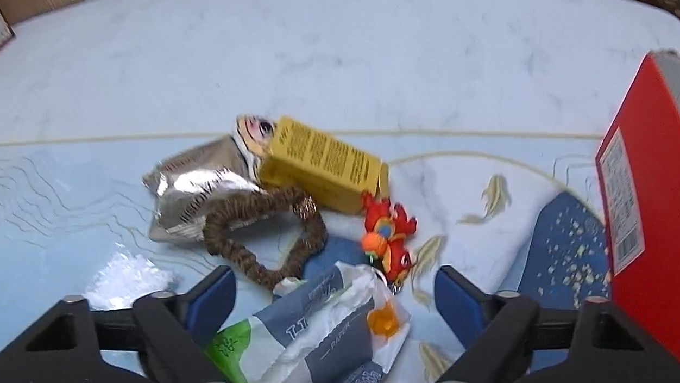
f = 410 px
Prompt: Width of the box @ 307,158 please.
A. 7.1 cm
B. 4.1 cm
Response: B. 4.1 cm

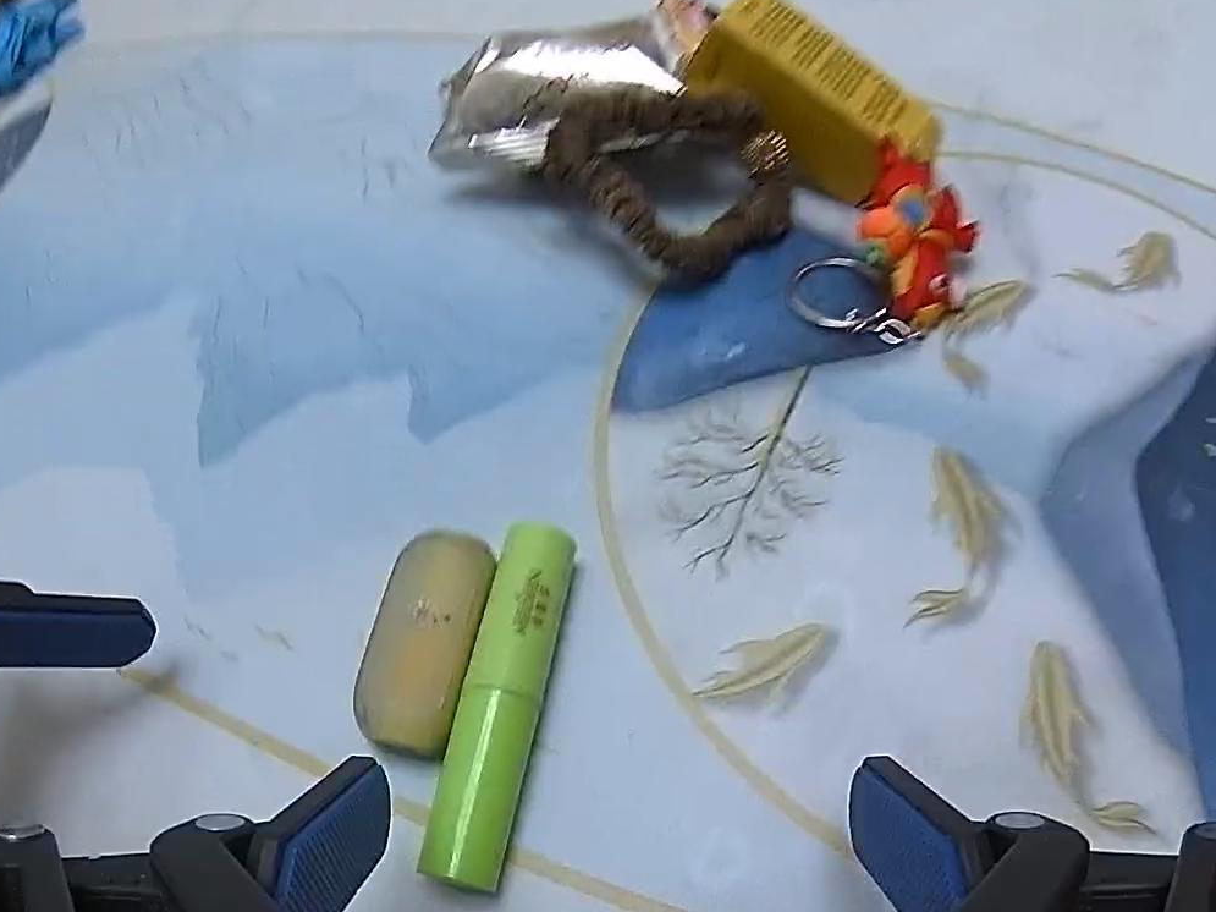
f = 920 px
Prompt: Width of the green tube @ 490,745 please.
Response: 1.7 cm.

